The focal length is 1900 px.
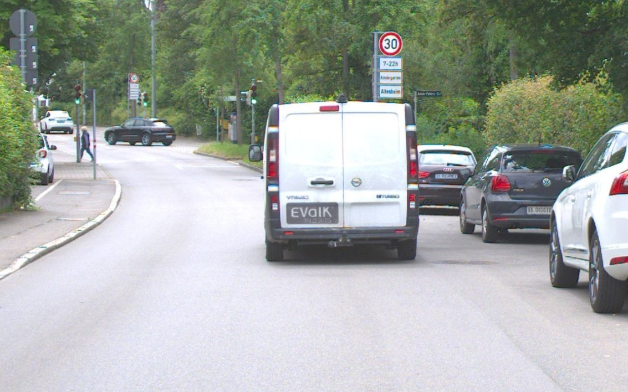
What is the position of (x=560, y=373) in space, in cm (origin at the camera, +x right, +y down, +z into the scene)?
(160, 115, 1230)

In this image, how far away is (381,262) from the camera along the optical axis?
2263 cm

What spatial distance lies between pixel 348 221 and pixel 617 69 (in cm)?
1200

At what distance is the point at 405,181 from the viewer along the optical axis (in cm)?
2197

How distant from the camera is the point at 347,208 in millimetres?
21899

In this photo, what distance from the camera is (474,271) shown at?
21.1 meters

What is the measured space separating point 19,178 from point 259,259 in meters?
13.0

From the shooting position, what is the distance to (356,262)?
74.6ft

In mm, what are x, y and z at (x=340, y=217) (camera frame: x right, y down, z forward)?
(308, 252, 21924)

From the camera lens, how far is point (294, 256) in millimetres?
22627

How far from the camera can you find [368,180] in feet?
72.0

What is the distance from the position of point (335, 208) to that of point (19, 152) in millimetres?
13639

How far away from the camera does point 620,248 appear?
51.6 feet

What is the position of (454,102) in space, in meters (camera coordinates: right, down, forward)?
(5.78, -3.82, 78.13)

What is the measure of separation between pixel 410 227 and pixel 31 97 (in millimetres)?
16273

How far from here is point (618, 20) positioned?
32.8 meters
